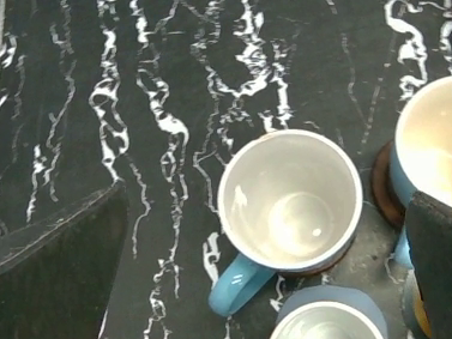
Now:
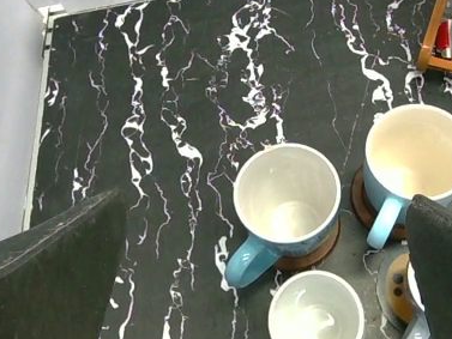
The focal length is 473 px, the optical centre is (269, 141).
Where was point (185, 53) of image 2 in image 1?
out of view
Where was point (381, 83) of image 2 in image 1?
[411, 36]
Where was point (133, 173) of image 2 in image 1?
[105, 151]
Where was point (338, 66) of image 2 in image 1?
[357, 15]
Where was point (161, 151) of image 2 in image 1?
[138, 124]
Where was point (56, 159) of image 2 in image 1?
[14, 134]
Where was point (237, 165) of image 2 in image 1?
[231, 144]
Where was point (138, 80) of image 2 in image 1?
[110, 35]
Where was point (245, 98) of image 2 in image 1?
[240, 57]
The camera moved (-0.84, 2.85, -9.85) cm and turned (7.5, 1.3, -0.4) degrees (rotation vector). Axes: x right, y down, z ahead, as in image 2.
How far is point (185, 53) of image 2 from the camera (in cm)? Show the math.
Match in image 1: out of view, so can't triangulate
Depth ≈ 57.4 cm
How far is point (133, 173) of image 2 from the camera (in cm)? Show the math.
Match in image 1: (105, 151)
Lens distortion: small
Corrected for the turn = (105, 151) rotated by (-7.5, -1.3, 0.4) degrees = (91, 213)
Disparity in x = 91 - 133 = -42 px
Pixels from centre = 91 - 269 = -178 px
Depth = (focal length * move right - pixels from centre * move ahead) / disparity = (473 * (-0.84) - (-178) * (-9.85)) / (-42) = (-397.32 - 1753.3) / (-42) = -2150.62 / (-42) = 51.2 cm
